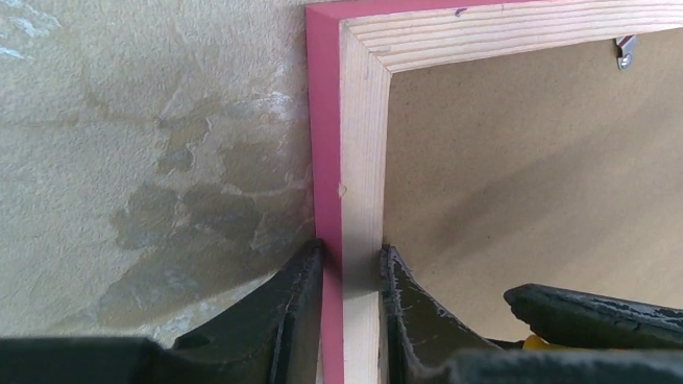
**Left or right: which way must the jaws travel to line up with the small metal clip @ (625, 43)? Format: JSON**
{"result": "right"}

**remaining TCP advance to the small metal clip @ (625, 43)? Answer in cm. Format: JSON**
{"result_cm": 6.7}

